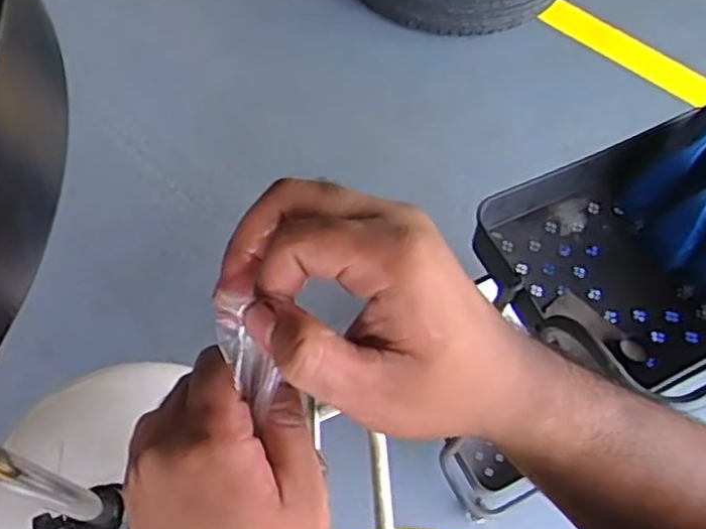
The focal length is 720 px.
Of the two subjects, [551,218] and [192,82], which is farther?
[192,82]

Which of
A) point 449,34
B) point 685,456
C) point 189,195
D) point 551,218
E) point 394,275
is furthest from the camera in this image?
point 449,34

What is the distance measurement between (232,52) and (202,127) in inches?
9.74

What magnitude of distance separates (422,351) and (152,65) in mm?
1724

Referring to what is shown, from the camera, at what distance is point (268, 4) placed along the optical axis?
1.98 metres

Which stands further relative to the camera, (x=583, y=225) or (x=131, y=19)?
(x=131, y=19)

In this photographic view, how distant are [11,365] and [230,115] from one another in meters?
0.81

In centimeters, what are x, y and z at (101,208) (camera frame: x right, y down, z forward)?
(-57.7, -12.9, 163.1)

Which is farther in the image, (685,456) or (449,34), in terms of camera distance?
(449,34)

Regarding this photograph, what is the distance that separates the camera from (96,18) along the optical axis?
1.83 metres

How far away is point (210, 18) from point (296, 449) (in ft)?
6.23

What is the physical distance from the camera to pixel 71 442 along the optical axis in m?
0.76

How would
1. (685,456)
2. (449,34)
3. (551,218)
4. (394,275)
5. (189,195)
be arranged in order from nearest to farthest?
(394,275) < (685,456) < (551,218) < (189,195) < (449,34)

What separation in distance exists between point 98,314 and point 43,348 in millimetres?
128

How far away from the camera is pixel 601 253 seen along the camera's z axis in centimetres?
94.8

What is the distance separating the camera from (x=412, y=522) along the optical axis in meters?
1.38

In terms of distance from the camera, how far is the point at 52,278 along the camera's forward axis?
153.3cm

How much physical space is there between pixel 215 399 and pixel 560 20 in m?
1.91

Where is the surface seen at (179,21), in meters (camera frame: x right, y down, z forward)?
(-0.474, -0.660, 1.952)

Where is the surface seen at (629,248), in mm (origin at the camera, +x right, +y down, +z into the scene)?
(355, -20, 935)

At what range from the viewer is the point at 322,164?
178.4cm

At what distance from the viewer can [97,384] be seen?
2.999 feet

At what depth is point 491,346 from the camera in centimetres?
28.1
